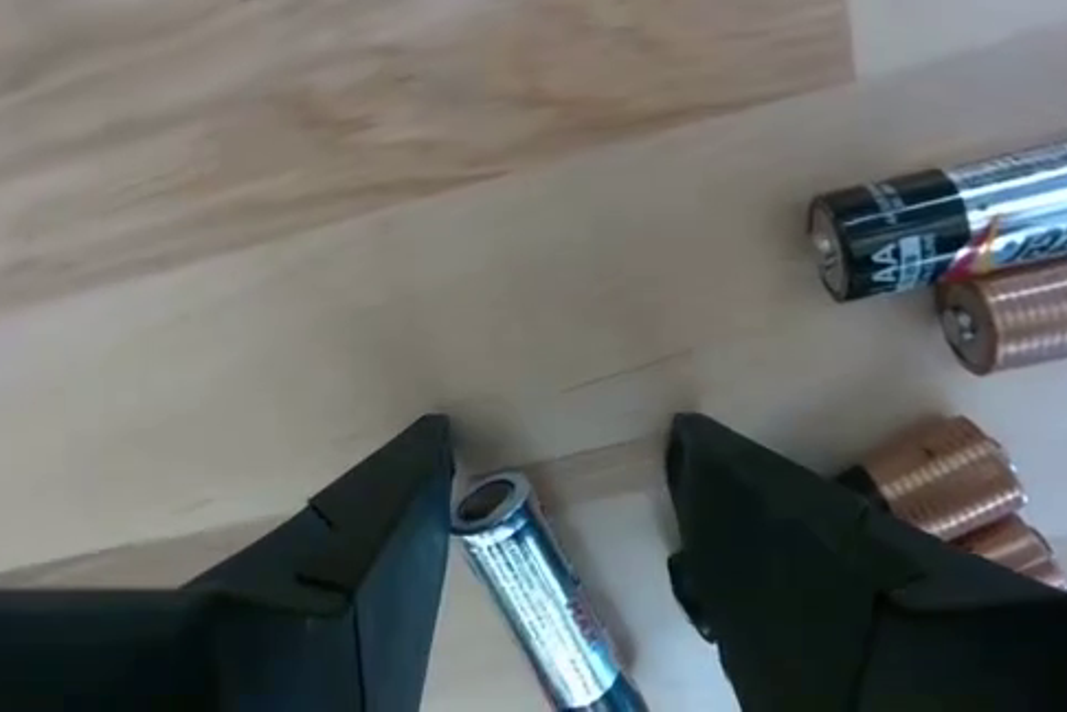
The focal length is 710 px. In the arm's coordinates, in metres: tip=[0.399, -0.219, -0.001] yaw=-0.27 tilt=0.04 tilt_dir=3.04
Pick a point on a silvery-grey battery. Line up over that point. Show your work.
Silvery-grey battery: at (528, 583)
Going straight down, the gripper lands at: (557, 449)
Error right in the picture ≈ -0.005 m
Error up in the picture ≈ -0.015 m
Picture right, in the arm's axes = (cos(yaw), sin(yaw)) = (cos(-0.27), sin(-0.27)) = (0.964, -0.267)
Picture up, in the arm's axes = (-sin(yaw), cos(yaw)) = (0.267, 0.964)
Move = error right · picture right + error up · picture up = -0.005 · (0.964, -0.267) + (-0.015) · (0.267, 0.964) = (-0.009, -0.013) m
Target = tip + move = (0.399, -0.219) + (-0.009, -0.013) = (0.390, -0.232) m
Length of the move = √((-0.009)² + (-0.013)²) = 0.016 m
Already lined up (within 0.02 m)? 0.016 < 0.02, so yes
